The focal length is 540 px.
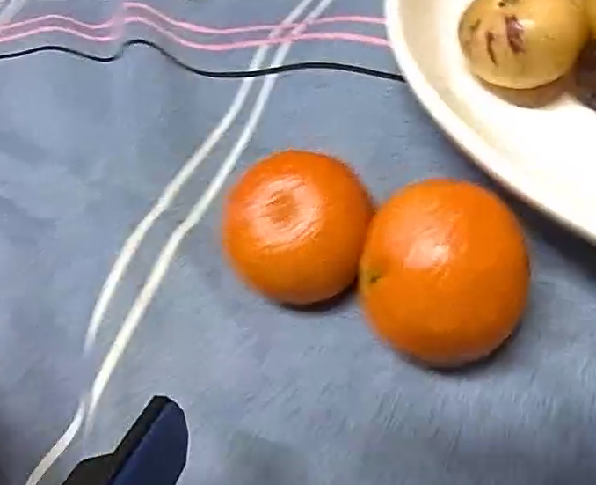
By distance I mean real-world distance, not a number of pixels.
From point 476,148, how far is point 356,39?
4.33 inches

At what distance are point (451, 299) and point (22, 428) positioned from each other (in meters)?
0.155

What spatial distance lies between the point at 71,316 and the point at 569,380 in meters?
0.168

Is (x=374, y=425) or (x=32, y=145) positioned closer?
(x=374, y=425)

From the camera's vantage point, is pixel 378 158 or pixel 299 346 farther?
pixel 378 158

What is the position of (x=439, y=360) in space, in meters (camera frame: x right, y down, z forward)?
(0.034, 0.029, 0.127)

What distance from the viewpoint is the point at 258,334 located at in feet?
0.536

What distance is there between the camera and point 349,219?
0.476 feet

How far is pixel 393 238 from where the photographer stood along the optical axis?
12.4 centimetres

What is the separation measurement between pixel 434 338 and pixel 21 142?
253 mm

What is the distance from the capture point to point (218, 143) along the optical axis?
21.6 cm

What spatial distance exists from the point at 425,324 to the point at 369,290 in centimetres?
1.7

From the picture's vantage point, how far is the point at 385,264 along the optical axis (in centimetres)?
12.7

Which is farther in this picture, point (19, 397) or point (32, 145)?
point (32, 145)

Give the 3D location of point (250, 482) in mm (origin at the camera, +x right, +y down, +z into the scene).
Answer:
(-15, 65, 138)

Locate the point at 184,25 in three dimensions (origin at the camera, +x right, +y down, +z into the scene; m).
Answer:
(-0.066, -0.118, 0.278)

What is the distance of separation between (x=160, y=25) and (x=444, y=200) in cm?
22.3

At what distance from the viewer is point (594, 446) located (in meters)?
0.113

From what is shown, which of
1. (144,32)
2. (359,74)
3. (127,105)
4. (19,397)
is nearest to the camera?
(19,397)

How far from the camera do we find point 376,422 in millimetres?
137

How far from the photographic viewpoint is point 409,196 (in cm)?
12.6

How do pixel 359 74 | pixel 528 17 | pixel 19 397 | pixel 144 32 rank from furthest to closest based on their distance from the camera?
pixel 144 32
pixel 359 74
pixel 19 397
pixel 528 17

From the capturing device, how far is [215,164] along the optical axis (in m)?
0.210
